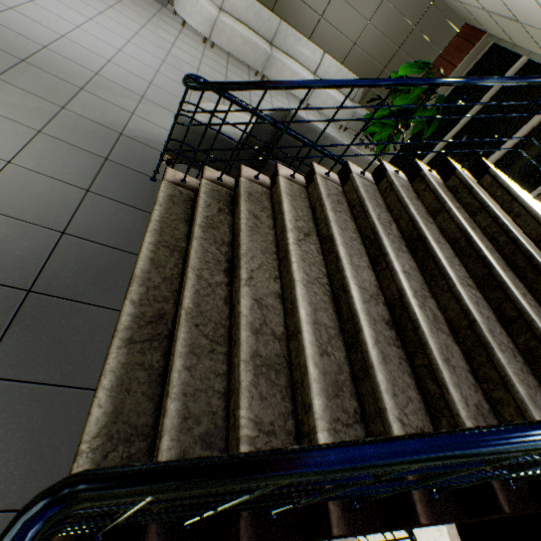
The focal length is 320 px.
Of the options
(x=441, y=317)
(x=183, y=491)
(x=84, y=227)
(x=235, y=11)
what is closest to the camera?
(x=183, y=491)

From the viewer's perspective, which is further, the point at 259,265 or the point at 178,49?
the point at 178,49

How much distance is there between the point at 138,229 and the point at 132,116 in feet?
5.62

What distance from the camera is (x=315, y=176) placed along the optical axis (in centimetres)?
283

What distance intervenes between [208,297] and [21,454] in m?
1.09

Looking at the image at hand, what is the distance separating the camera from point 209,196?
272 cm

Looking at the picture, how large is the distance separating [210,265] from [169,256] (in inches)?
13.0

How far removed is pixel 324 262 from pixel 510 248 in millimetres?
1407

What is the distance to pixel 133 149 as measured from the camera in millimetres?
3173

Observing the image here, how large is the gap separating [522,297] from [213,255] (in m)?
2.05

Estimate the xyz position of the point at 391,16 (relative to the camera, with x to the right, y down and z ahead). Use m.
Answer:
(2.76, -5.79, 6.94)

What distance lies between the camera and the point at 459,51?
6.97 m

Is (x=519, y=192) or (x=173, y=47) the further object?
(x=173, y=47)

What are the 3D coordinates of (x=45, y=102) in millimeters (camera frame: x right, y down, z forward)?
(-2021, -1512, 2945)

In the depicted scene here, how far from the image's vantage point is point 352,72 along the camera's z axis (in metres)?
7.76

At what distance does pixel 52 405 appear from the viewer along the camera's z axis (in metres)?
1.62

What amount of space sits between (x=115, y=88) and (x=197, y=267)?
2.90 metres

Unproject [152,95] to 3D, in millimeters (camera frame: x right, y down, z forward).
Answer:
(-1477, -2204, 4042)

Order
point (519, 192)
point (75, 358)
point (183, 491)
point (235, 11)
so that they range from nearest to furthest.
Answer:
point (183, 491), point (75, 358), point (519, 192), point (235, 11)

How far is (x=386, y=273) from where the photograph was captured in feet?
7.05

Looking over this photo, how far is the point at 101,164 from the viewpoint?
282 centimetres

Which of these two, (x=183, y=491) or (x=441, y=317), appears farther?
(x=441, y=317)

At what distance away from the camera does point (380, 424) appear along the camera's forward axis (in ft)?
4.95
